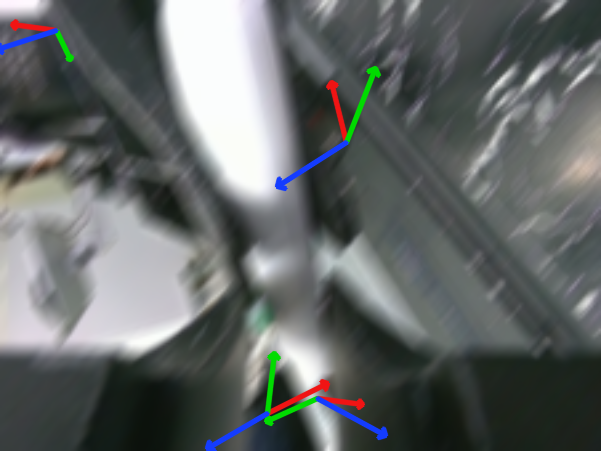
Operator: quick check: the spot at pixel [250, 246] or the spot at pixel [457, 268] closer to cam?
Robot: spot at pixel [250, 246]
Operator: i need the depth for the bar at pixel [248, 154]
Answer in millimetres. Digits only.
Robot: 86
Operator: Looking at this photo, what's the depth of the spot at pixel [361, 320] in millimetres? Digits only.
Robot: 96
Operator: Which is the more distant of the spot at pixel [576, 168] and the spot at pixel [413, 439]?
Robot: spot at pixel [576, 168]
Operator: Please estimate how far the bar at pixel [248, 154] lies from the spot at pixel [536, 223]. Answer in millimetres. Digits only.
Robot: 245
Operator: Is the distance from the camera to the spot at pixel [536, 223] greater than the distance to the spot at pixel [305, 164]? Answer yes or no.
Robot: yes
